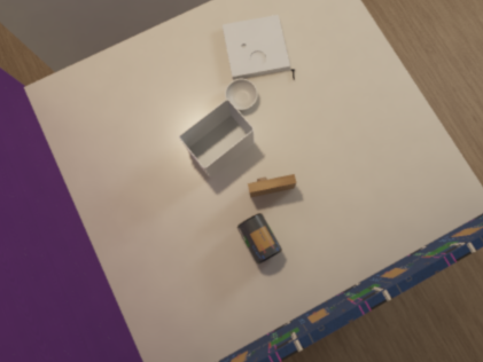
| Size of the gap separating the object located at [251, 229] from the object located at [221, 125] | 152 mm |
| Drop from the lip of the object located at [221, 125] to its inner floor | 112 mm |
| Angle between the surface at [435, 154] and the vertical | 90° |
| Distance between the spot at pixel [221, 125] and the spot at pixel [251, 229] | 313 mm |
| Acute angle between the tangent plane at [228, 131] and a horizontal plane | 0° |
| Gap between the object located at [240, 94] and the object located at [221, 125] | 14 mm |
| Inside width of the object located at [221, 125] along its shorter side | 103 mm |
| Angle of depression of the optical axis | 78° |
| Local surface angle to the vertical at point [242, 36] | 90° |
